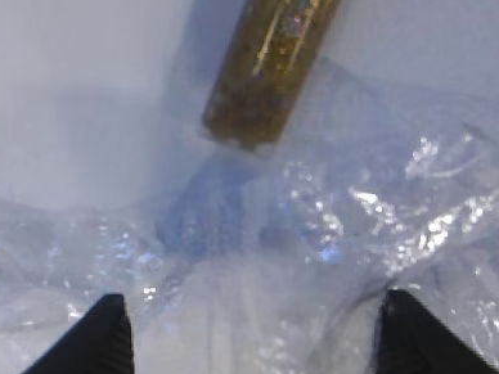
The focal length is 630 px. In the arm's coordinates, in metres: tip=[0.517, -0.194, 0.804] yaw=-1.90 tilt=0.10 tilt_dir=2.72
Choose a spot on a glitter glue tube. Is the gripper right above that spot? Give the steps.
Glitter glue tube: at (293, 10)
Spot straight below the gripper: (249, 271)
Gap right in the picture ~ 0.007 m
Gap up in the picture ~ 0.055 m
Picture right, in the arm's axes = (cos(yaw), sin(yaw)) = (cos(-1.90), sin(-1.90)) = (-0.323, -0.946)
Picture up, in the arm's axes = (-sin(yaw), cos(yaw)) = (0.946, -0.323)
Move = gap right * picture right + gap up * picture up = 0.007 * (-0.323, -0.946) + 0.055 * (0.946, -0.323) = (0.050, -0.024) m
Goal = tip + move = (0.517, -0.194) + (0.050, -0.024) = (0.567, -0.218) m
Distance to move = sqrt(0.050**2 + (-0.024)**2) = 0.055 m
Lined up (within 0.02 m)? 0.055 >= 0.02, so no
